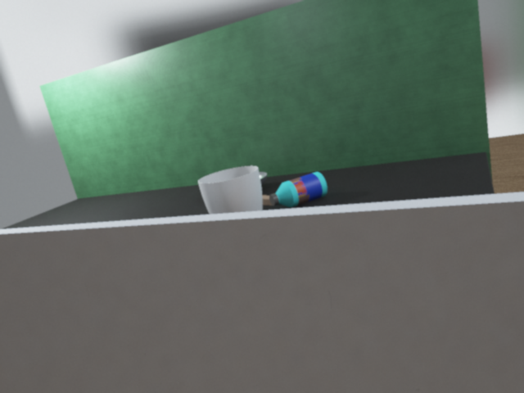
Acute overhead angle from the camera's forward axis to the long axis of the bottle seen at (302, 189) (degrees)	69
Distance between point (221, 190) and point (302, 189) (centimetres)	23.4
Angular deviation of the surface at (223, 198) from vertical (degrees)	5
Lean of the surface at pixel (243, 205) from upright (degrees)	8
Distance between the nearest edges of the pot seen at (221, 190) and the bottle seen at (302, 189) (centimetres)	3.3
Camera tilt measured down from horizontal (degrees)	14
